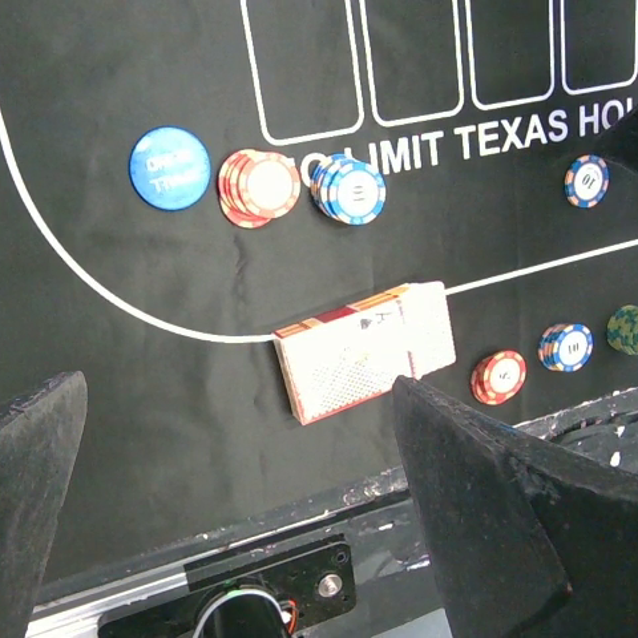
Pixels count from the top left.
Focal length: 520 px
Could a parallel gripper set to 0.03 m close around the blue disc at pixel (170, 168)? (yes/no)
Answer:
No
